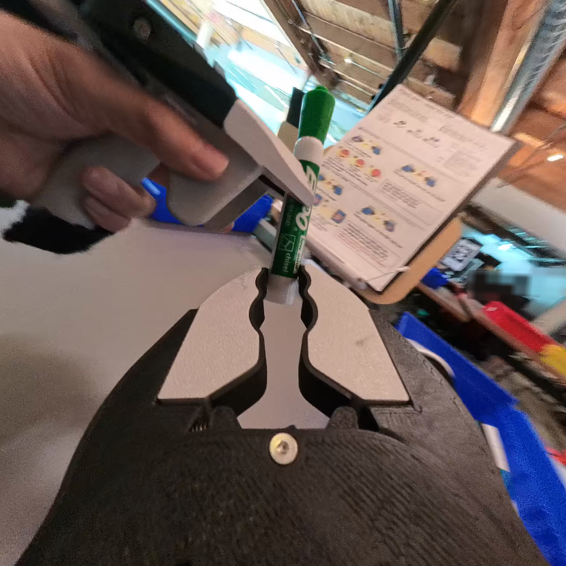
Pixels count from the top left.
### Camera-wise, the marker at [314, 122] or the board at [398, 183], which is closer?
The marker

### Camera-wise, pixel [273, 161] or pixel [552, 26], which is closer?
Pixel [273, 161]

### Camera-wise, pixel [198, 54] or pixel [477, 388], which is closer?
Pixel [198, 54]

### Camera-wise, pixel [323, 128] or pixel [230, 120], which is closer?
Pixel [230, 120]

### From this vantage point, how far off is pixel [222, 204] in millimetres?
115 millimeters

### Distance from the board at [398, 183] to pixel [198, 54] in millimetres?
500 millimeters

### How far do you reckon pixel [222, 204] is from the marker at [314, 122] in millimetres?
68 millimeters

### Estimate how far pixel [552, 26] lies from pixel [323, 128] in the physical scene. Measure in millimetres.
3266 millimeters

